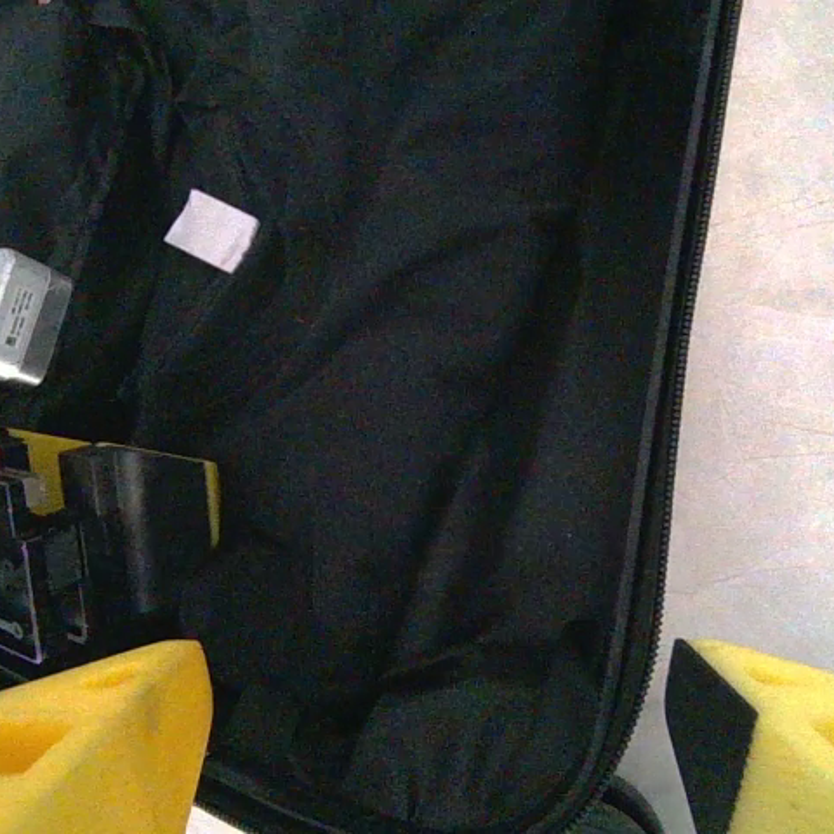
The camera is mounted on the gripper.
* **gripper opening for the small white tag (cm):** 3.2
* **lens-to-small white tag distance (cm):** 35.4
